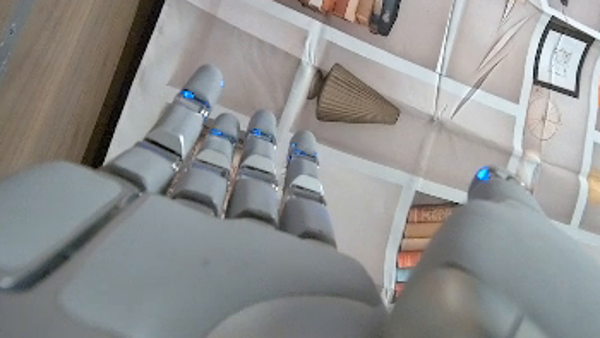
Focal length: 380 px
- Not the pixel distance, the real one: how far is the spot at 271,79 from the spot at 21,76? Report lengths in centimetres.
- Just about 27.3 centimeters.
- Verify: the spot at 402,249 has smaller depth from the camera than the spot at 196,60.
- no
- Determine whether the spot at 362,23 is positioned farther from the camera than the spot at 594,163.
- no
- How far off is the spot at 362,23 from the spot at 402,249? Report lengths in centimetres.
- That's roughly 30.6 centimeters.
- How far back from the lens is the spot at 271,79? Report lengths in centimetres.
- Depth: 49.8 centimeters.
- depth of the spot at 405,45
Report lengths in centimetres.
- Roughly 53.7 centimeters.
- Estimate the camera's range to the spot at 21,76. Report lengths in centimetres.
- 28.3 centimeters, roughly.
